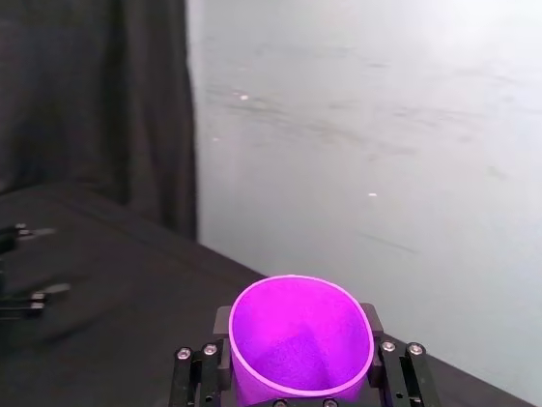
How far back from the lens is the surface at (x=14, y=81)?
~688mm
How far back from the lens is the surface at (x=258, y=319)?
~181mm
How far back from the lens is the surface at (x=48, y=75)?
~721mm
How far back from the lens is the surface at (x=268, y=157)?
~847mm
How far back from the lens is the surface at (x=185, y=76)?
~863mm
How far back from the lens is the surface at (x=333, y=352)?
~180mm
